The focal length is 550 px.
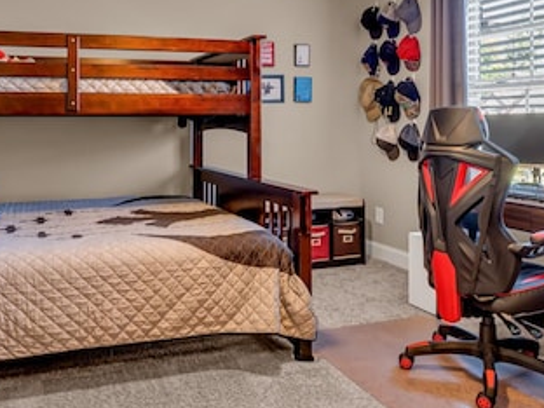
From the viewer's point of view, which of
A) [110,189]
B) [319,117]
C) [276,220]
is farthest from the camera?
[319,117]

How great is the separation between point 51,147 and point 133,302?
1891mm

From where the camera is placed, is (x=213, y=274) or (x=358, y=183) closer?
(x=213, y=274)

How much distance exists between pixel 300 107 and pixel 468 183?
8.06 ft

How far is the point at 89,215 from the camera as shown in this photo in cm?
313

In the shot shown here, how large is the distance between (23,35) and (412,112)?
282 centimetres

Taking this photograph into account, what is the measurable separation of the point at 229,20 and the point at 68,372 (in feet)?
9.68

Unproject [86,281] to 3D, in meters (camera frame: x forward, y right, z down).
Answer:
(2.26, -0.78, 0.33)

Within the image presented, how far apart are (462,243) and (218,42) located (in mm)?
1622

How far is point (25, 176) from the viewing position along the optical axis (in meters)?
3.70

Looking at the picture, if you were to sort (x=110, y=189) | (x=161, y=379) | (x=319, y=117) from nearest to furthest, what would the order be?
(x=161, y=379) < (x=110, y=189) < (x=319, y=117)

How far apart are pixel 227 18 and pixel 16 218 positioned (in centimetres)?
231

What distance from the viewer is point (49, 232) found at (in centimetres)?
263

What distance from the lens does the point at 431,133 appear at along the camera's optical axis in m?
2.53

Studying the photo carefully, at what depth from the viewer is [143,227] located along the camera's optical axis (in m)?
2.79

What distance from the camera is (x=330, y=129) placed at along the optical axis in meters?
4.80

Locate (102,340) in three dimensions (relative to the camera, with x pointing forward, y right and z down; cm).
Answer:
(232, -72, 58)

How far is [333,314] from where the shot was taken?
3408 millimetres

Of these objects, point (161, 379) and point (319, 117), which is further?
point (319, 117)

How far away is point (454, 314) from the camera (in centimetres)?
251

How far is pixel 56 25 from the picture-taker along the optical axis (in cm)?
369

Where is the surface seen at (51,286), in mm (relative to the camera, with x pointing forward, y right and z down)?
(2201, -908, 344)

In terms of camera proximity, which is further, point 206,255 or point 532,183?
point 532,183
